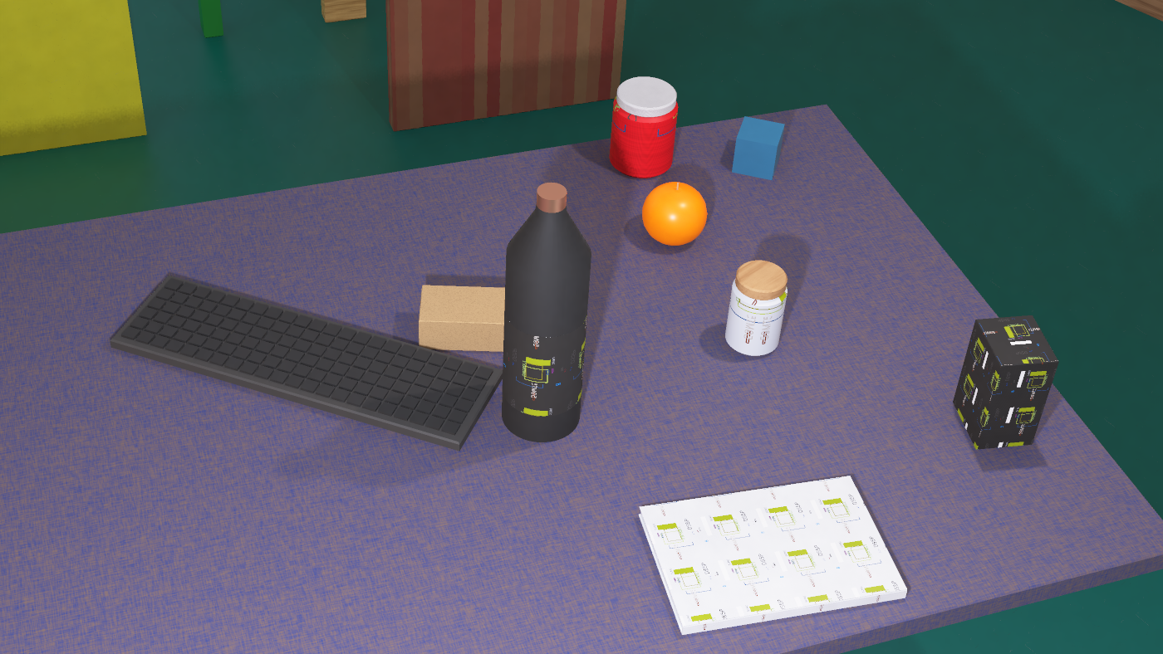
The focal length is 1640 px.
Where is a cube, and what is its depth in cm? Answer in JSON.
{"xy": [758, 148], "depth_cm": 218.6}
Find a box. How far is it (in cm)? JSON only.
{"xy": [1004, 382], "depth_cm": 177.5}
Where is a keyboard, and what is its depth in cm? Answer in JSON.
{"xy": [311, 361], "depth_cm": 186.9}
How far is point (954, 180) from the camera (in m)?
3.502
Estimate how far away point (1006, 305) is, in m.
3.193
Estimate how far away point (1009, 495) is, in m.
1.791
